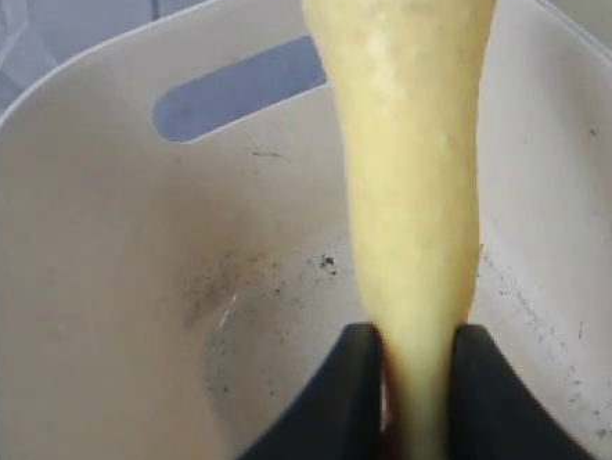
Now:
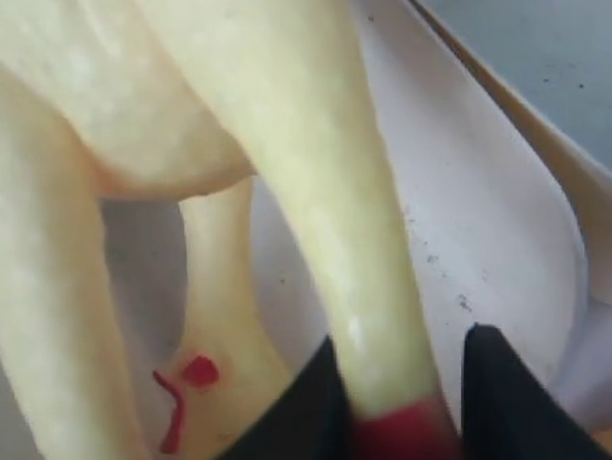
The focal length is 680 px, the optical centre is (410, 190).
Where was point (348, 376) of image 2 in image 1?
moved
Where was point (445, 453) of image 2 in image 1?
on the gripper
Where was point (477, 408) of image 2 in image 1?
on the gripper
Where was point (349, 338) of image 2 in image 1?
moved
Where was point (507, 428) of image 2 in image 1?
on the gripper
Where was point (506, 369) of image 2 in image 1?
on the gripper
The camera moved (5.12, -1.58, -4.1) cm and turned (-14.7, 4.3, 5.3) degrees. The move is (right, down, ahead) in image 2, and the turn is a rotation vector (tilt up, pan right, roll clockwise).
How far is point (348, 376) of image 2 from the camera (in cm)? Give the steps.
Match in image 1: it moved, so can't triangulate
Depth ≈ 9.3 cm
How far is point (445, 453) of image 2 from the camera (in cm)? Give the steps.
Match in image 1: it moves with the camera, so can't triangulate
Depth ≈ 7.7 cm
